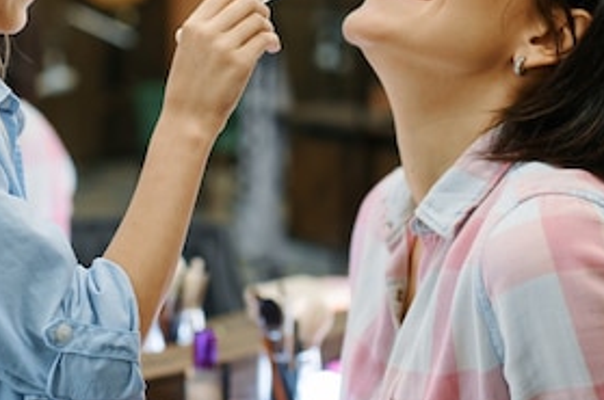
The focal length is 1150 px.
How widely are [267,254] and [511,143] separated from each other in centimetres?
320

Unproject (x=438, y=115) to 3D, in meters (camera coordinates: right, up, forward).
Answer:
(0.13, 0.08, 1.16)

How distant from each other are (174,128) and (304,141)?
12.5 ft

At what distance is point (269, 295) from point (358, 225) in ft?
1.12

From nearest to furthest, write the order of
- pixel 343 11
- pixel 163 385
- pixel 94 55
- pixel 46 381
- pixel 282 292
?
1. pixel 46 381
2. pixel 163 385
3. pixel 282 292
4. pixel 343 11
5. pixel 94 55

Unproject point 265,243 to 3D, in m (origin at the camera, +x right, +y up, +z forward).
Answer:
(-0.14, -0.16, 4.37)

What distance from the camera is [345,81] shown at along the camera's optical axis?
4.57 metres

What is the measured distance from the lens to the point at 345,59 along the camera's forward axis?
14.7 feet

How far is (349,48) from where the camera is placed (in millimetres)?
4406

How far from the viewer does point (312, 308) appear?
1706mm

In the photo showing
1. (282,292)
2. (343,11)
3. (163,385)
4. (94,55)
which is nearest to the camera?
(163,385)

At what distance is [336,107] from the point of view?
181 inches

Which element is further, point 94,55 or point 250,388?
point 94,55

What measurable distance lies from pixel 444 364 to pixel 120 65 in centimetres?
439

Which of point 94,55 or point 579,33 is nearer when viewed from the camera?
point 579,33

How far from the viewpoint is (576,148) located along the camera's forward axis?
1045 mm

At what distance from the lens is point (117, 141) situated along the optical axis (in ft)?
15.6

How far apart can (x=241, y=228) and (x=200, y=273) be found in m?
2.57

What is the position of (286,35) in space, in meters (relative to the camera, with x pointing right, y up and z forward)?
(-0.06, 0.62, 4.35)

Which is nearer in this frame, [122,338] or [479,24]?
[122,338]

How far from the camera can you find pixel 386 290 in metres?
1.23

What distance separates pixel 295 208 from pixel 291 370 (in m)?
3.01

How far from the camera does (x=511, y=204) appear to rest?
1.00 m
